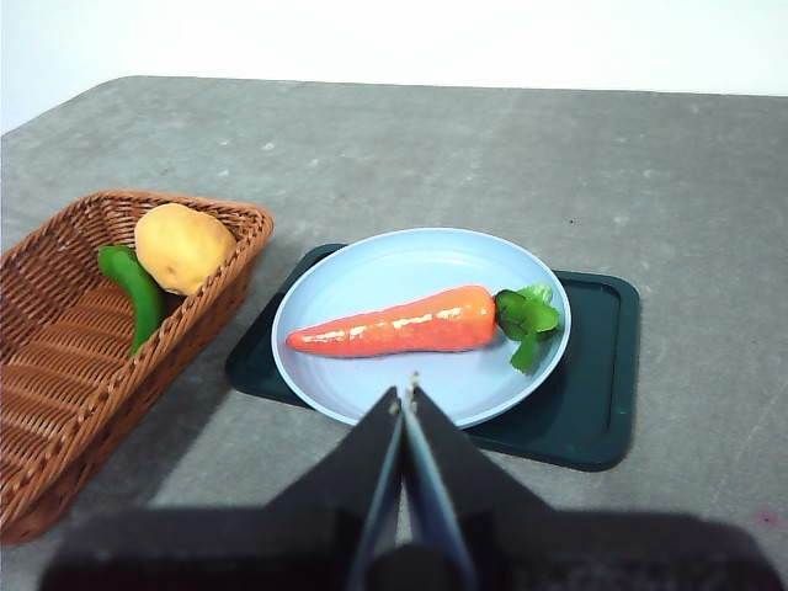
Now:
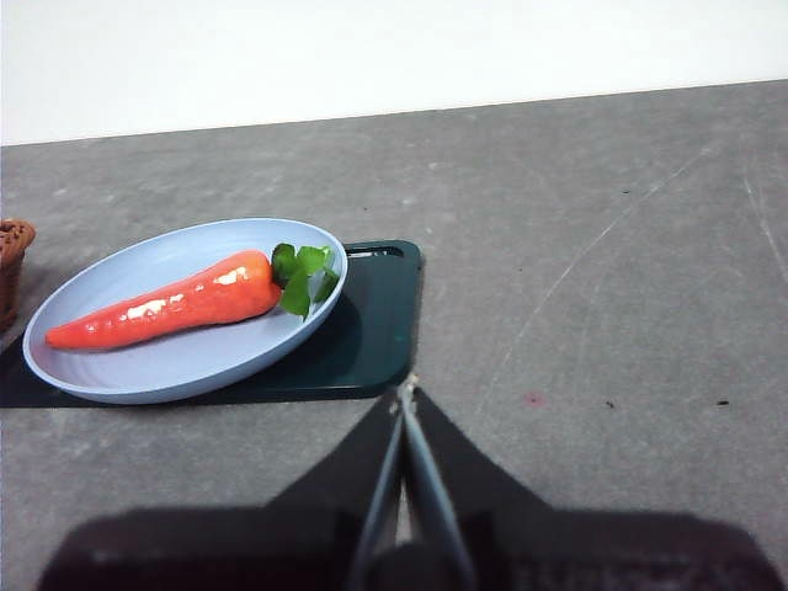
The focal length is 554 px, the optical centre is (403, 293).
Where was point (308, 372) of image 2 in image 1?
[525, 427]
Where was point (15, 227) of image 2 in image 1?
[257, 216]
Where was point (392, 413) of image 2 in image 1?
on the gripper
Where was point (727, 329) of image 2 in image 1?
out of view
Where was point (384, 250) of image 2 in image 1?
[600, 288]
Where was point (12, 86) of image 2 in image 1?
[223, 22]
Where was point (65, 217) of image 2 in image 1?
[276, 179]
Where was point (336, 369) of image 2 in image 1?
[554, 431]
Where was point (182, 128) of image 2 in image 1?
[376, 81]
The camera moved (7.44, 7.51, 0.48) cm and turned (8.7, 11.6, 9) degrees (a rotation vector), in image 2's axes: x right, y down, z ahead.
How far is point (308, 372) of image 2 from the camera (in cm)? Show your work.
Same point in image 1: (525, 427)
Lens distortion: small
Without the rotation = (525, 427) rotated by (-8.7, -11.6, -9) degrees = (441, 502)
Shift in x = 441 - 308 = 133 px
Pixels from centre = 441 - 403 = 38 px
Depth = (focal length × move right - pixels from centre × move ahead) / shift = (554 × 7.44 - 38 × 0.48) / 133 = (4121.76 - 18.24) / 133 = 4103.52 / 133 = 30.9 cm
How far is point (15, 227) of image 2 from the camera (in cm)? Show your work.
Same point in image 1: (257, 216)
Lens distortion: small
Without the rotation = (257, 216) rotated by (-8.7, -11.6, -9) degrees = (126, 333)
Shift in x = 126 - 15 = 111 px
Pixels from centre = 126 - 403 = -277 px
Depth = (focal length × move right - pixels from centre × move ahead) / shift = (554 × 7.44 - (-277) × 0.48) / 111 = (4121.76 - (-132.96)) / 111 = 4254.72 / 111 = 38.3 cm
